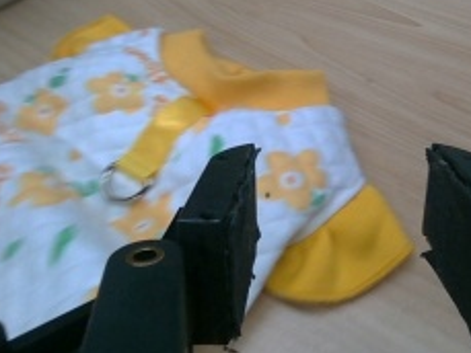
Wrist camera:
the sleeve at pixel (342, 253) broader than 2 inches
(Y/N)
N.

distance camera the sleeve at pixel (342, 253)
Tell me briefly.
Seen from the camera, the sleeve at pixel (342, 253) lies at a depth of 0.176 meters.

